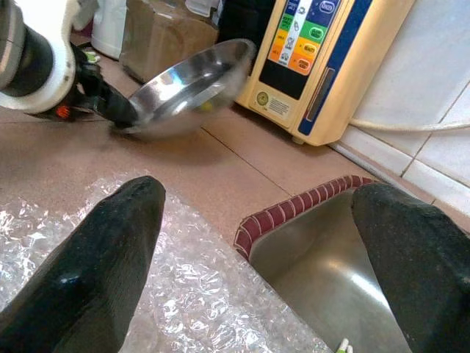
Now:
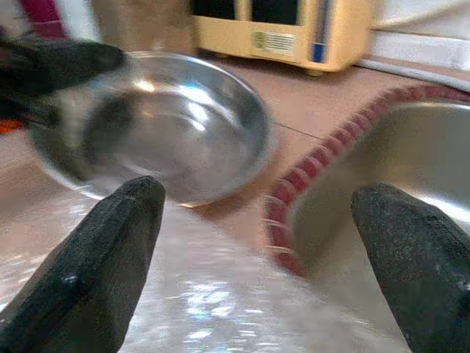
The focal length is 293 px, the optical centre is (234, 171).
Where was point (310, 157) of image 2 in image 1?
[279, 206]
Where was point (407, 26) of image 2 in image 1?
[375, 132]
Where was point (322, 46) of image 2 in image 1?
[309, 122]
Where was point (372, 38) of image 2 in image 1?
[348, 130]
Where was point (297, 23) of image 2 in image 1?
[295, 97]
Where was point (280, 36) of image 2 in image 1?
[280, 102]
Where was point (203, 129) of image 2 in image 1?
moved
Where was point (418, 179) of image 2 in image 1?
[353, 256]
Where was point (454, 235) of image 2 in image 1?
on the gripper
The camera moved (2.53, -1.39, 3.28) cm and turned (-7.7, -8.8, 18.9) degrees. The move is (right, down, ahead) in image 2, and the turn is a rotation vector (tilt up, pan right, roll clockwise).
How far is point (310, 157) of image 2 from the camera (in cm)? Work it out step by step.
Match in image 1: (279, 206)
Lens distortion: small
Corrected for the turn = (279, 206) rotated by (7.7, 8.8, -18.9) degrees = (328, 143)
Shift in x = 328 − 310 = 18 px
Pixels from centre = 328 − 234 = 94 px
Depth = (focal length × move right − pixels from centre × move ahead) ÷ shift = (293 × 2.53 − 94 × 3.28) ÷ 18 = (741.29 − 308.32) ÷ 18 = 432.97 ÷ 18 = 24.1 cm
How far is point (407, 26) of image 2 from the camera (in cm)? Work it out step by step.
Match in image 1: (375, 132)
Lens distortion: small
Corrected for the turn = (375, 132) rotated by (7.7, 8.8, -18.9) degrees = (411, 28)
Shift in x = 411 − 407 = 4 px, too small to triangulate
Depth by eye ≈ 39.2 cm
